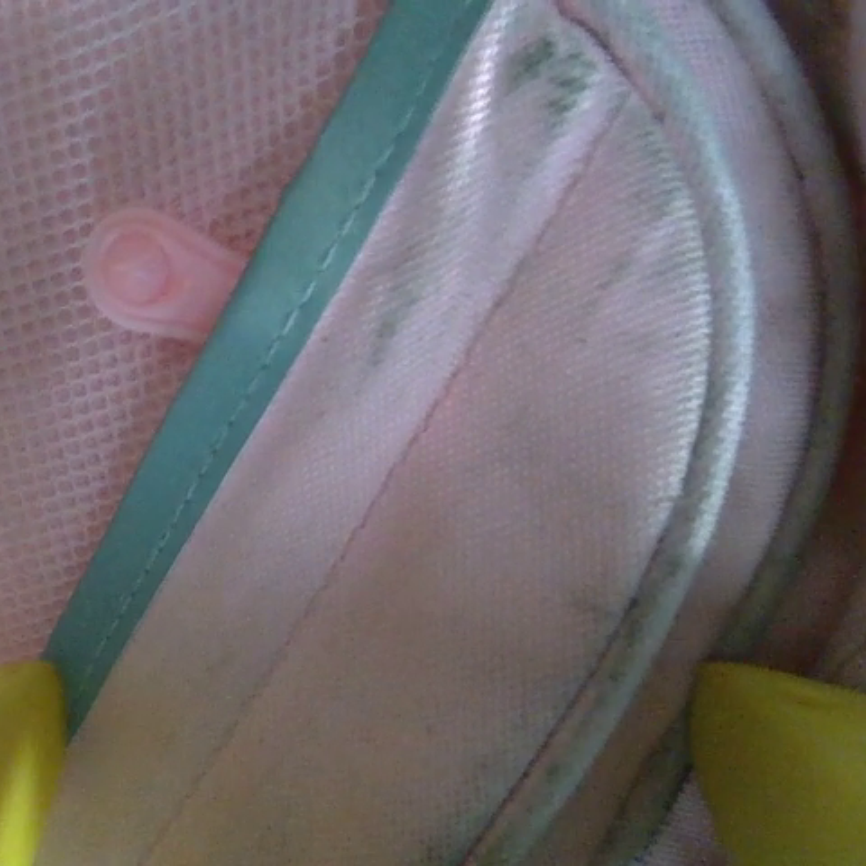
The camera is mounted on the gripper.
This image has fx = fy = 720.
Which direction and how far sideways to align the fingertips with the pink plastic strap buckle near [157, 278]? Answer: Left by 2.6 cm
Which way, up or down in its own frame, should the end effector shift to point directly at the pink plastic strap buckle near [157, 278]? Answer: Up
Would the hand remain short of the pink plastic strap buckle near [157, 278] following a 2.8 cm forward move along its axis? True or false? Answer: False
